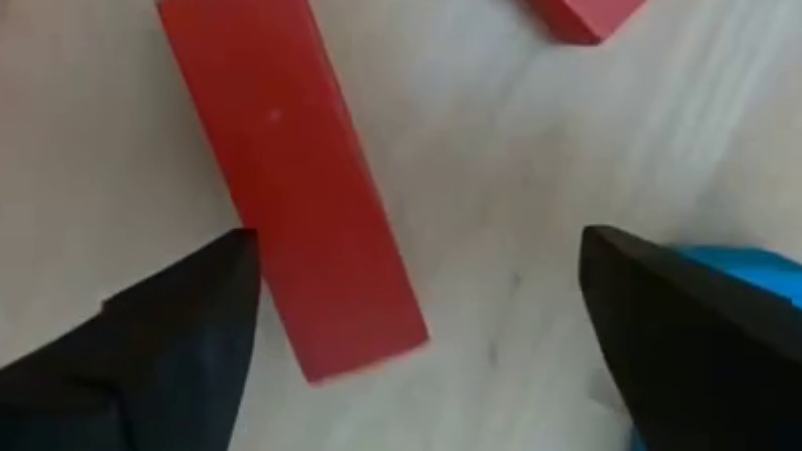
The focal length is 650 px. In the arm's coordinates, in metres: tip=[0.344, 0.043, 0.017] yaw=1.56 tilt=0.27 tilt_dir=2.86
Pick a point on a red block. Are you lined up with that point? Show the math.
Red block: at (291, 168)
Where the gripper would land: (403, 221)
Gap right in the image ≈ -0.021 m
Gap up in the image ≈ 0.013 m
Image right, in the arm's axes = (cos(yaw), sin(yaw)) = (cos(1.56), sin(1.56)) = (0.011, 1.000)
Image up, in the arm's axes = (-sin(yaw), cos(yaw)) = (-1.000, 0.011)
Move = gap right × image right + gap up × image up = -0.021 × (0.011, 1.000) + 0.013 × (-1.000, 0.011) = (-0.013, -0.021) m
New position = tip + move = (0.344, 0.043) + (-0.013, -0.021) = (0.331, 0.022) m
Length of the move = √((-0.013)² + (-0.021)²) = 0.025 m
Lined up (within 0.02 m)? 0.025 ≥ 0.02, so no
